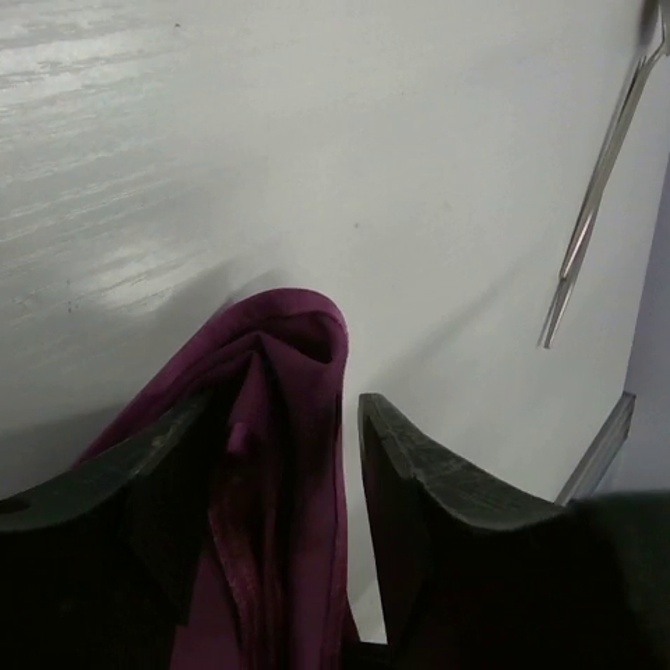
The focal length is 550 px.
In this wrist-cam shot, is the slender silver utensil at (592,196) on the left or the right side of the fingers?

right

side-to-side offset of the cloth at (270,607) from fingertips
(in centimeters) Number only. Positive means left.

0.6

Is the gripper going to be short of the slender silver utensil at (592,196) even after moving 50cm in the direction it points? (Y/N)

N

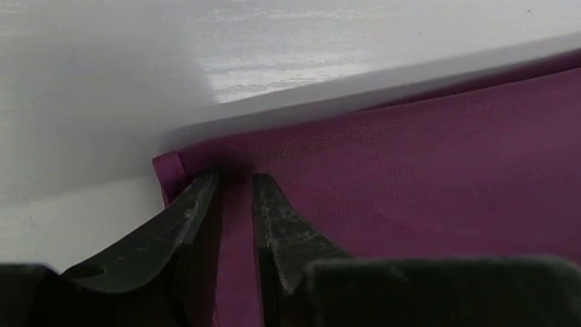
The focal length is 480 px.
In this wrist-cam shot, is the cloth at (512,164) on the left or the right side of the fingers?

right

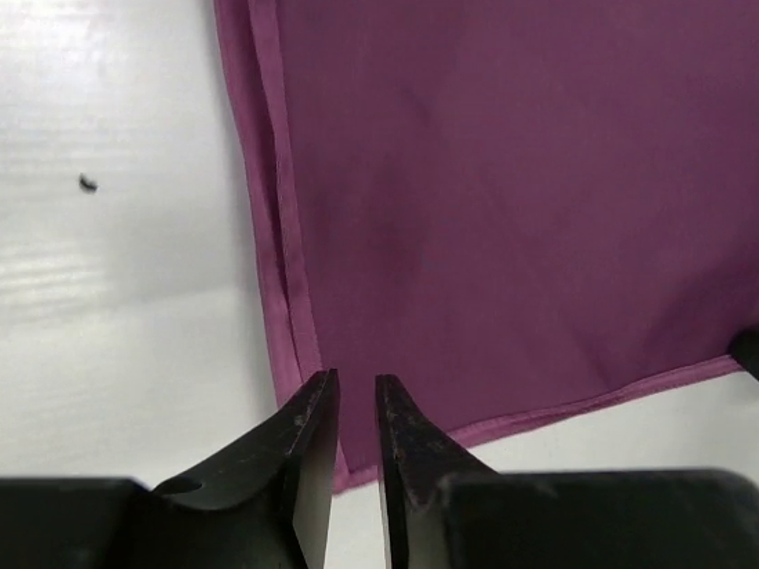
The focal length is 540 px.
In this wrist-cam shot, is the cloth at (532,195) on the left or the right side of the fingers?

right

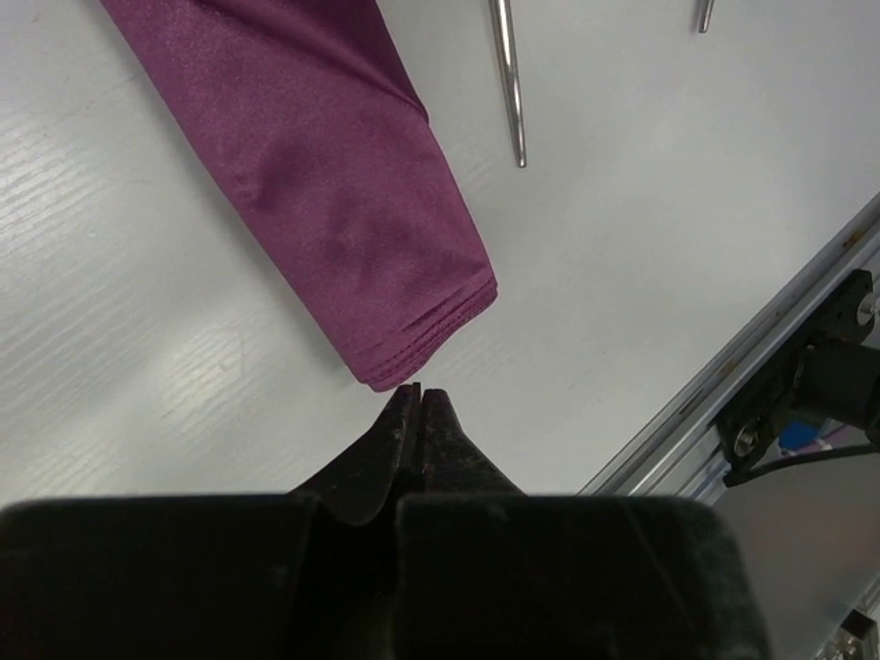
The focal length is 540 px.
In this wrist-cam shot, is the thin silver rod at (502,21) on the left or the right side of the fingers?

right

